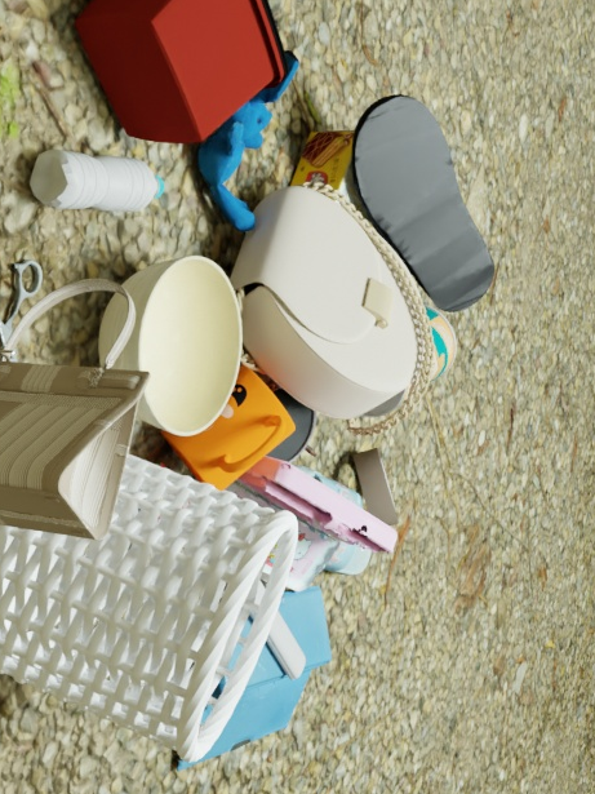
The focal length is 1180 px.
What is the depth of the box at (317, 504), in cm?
116.6
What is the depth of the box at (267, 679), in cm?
123.7
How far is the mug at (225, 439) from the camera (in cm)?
105.8
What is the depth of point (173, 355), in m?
0.96
